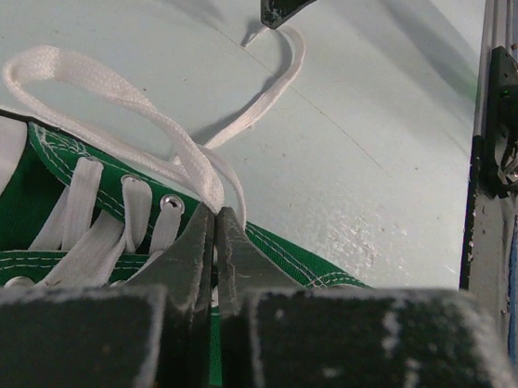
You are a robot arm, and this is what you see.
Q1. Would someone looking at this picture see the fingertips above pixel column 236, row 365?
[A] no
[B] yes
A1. [B] yes

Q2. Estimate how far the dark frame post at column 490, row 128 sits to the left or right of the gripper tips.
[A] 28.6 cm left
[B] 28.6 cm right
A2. [B] 28.6 cm right

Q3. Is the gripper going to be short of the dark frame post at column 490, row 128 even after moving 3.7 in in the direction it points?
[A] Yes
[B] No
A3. [A] Yes

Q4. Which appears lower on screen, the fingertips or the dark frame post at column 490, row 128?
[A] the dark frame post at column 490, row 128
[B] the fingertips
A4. [B] the fingertips

